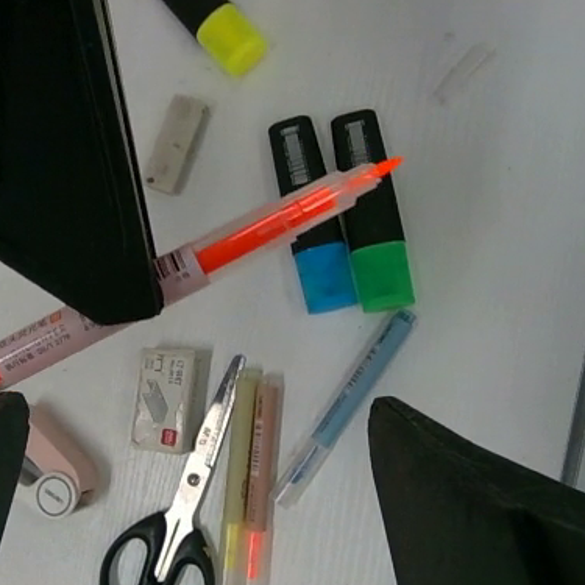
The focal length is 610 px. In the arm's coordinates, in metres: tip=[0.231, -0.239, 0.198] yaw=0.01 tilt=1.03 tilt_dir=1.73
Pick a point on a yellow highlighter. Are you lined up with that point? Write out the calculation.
Yellow highlighter: at (242, 421)
Going straight down, the gripper lands at: (290, 411)
Error right in the picture ≈ -0.025 m
Error up in the picture ≈ -0.006 m
Picture right, in the arm's axes = (cos(yaw), sin(yaw)) = (cos(0.01), sin(0.01)) = (1.000, 0.010)
Picture up, in the arm's axes = (-sin(yaw), cos(yaw)) = (-0.010, 1.000)
Move = error right * picture right + error up * picture up = -0.025 * (1.000, 0.010) + (-0.006) * (-0.010, 1.000) = (-0.025, -0.006) m
New position = tip + move = (0.231, -0.239) + (-0.025, -0.006) = (0.206, -0.245) m
Distance to move = sqrt((-0.025)^2 + (-0.006)^2) = 0.026 m
Lined up (within 0.02 m)? 0.026 >= 0.02, so no
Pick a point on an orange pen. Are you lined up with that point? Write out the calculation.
Orange pen: at (61, 334)
Going straight down, the gripper lands at: (290, 411)
Error right in the picture ≈ -0.020 m
Error up in the picture ≈ 0.014 m
Picture right, in the arm's axes = (cos(yaw), sin(yaw)) = (cos(0.01), sin(0.01)) = (1.000, 0.010)
Picture up, in the arm's axes = (-sin(yaw), cos(yaw)) = (-0.010, 1.000)
Move = error right * picture right + error up * picture up = -0.020 * (1.000, 0.010) + 0.014 * (-0.010, 1.000) = (-0.020, 0.014) m
New position = tip + move = (0.231, -0.239) + (-0.020, 0.014) = (0.211, -0.225) m
Distance to move = sqrt((-0.020)^2 + 0.014^2) = 0.024 m
Lined up (within 0.02 m)? 0.024 >= 0.02, so no
